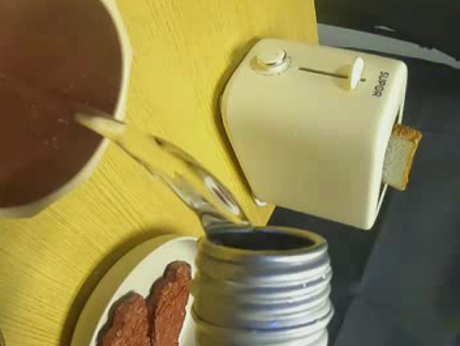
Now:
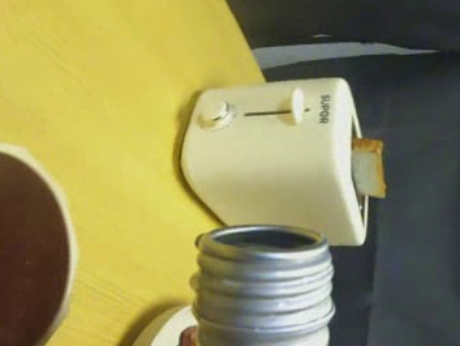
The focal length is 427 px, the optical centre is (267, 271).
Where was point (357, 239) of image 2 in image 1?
[366, 223]
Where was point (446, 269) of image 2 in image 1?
[434, 280]
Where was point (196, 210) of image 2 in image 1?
[219, 147]
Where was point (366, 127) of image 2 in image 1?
[406, 120]
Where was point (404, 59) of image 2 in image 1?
[455, 72]
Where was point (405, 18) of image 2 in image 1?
out of view
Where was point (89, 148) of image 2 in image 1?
[142, 54]
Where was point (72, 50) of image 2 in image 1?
out of view
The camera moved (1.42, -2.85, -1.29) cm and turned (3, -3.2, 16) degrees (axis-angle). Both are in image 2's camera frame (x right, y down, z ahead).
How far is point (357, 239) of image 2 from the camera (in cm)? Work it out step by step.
In image 1: (366, 223)
Lens distortion: too large to triangulate
Estimated depth ≈ 47.1 cm
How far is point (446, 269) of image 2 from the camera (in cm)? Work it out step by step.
In image 1: (434, 280)
Lens distortion: too large to triangulate
Estimated depth ≈ 67.9 cm
